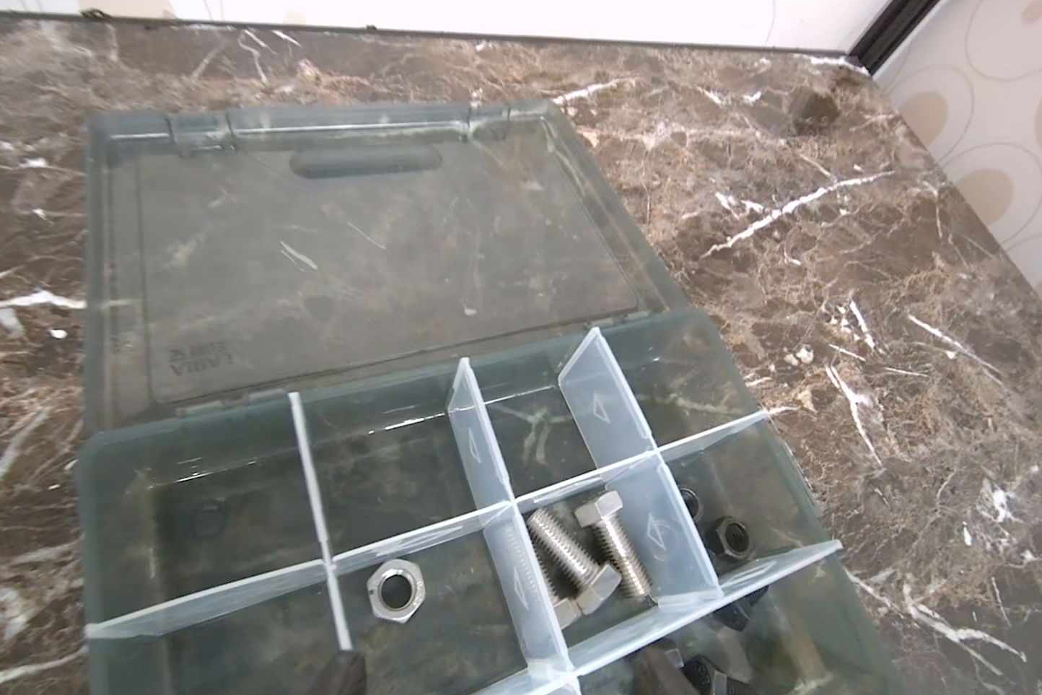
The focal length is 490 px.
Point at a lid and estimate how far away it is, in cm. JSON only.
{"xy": [312, 247], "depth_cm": 28.9}
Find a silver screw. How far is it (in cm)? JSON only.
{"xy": [596, 514], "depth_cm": 24.1}
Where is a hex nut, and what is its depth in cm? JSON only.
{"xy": [398, 569], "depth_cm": 21.9}
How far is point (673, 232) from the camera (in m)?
0.369
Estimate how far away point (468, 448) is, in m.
0.241
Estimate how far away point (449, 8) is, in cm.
41.7
